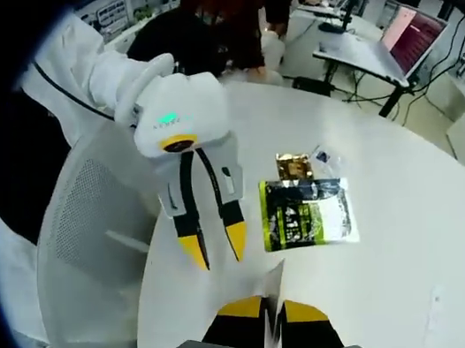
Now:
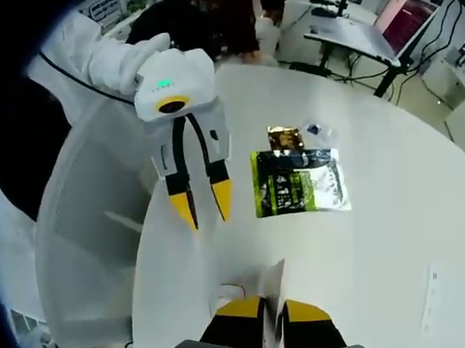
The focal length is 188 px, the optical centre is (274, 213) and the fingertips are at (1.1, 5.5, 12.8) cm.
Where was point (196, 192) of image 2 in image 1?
[206, 231]
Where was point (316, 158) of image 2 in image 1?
[325, 189]
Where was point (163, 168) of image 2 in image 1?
[171, 207]
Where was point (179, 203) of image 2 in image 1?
[190, 244]
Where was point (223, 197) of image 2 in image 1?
[237, 240]
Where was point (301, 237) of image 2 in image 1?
[310, 269]
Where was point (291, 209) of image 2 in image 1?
[299, 243]
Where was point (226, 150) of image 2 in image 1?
[240, 189]
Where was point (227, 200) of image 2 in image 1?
[242, 243]
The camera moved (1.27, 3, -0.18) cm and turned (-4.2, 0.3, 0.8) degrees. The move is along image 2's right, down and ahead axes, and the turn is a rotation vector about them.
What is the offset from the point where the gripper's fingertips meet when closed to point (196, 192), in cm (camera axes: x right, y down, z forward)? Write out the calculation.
Same point in image 1: (206, 231)
Lens distortion: too large to triangulate
Estimated depth ≈ 28.7 cm
Right of the camera ≈ -12.7 cm
Down from the camera ≈ -3.4 cm
From the fingertips = (right, down, depth) − fingertips = (-12.7, -3.4, 28.7) − (1.1, 5.5, 12.8) = (-13.8, -8.9, 15.9) cm
Between the fingers? no
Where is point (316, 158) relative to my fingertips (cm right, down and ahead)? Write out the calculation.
Same point in image 1: (325, 189)
Lens distortion: too large to triangulate
Estimated depth ≈ 32.3 cm
Right of the camera ≈ 7.5 cm
Down from the camera ≈ -10.0 cm
From the fingertips = (right, down, depth) − fingertips = (7.5, -10.0, 32.3) − (1.1, 5.5, 12.8) = (6.4, -15.5, 19.5) cm
Between the fingers? no
